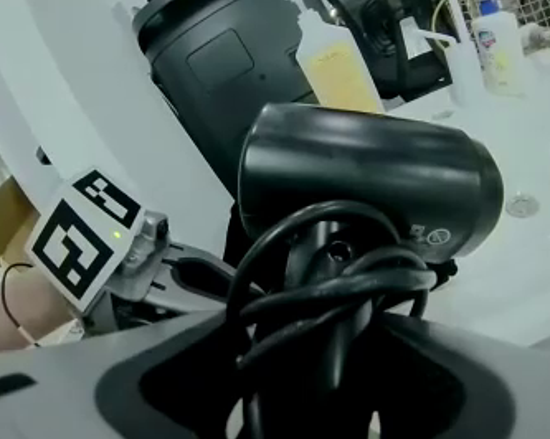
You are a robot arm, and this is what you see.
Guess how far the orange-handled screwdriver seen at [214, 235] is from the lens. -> I don't see the orange-handled screwdriver anywhere in the frame.
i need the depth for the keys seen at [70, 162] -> I can't find the keys in this picture.
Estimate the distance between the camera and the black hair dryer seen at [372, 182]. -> Looks like 4.0 inches.
